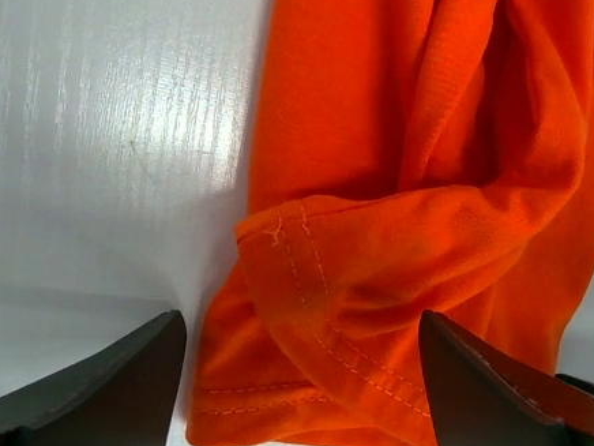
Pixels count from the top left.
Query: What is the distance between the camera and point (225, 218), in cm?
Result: roughly 15 cm
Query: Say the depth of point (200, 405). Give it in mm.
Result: roughly 147 mm
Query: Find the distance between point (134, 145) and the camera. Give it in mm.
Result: roughly 135 mm
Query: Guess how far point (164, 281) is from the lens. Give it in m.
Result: roughly 0.14 m
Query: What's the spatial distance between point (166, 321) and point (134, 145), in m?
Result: roughly 0.05 m
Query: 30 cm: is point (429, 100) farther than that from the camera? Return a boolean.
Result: false
